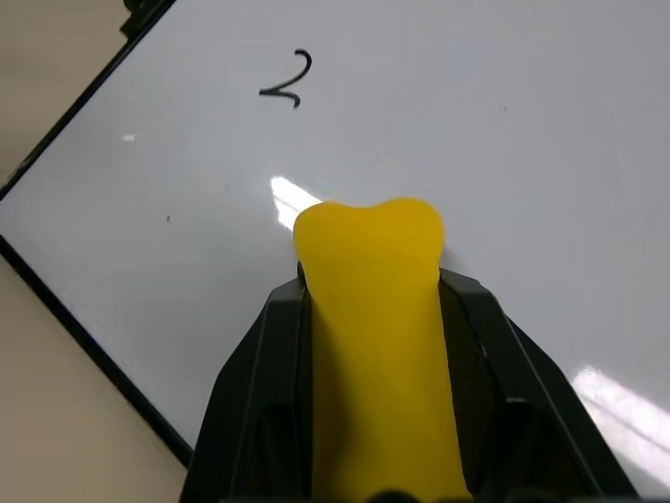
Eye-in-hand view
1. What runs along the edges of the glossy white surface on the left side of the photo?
A thin black border
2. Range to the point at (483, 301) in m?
It's 0.079 m away.
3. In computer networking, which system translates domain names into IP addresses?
The Domain Name System (DNS)
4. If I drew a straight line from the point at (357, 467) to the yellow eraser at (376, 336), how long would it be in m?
About 0.026 m apart.
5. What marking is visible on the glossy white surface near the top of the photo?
There is a dark, curved, hand-drawn line resembling the numeral 2.
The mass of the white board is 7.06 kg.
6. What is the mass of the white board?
The mass of the white board is 7.06 kg.
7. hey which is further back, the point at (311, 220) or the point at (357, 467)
I'd go with the point at (311, 220).
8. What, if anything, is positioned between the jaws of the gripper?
A smooth yellow object
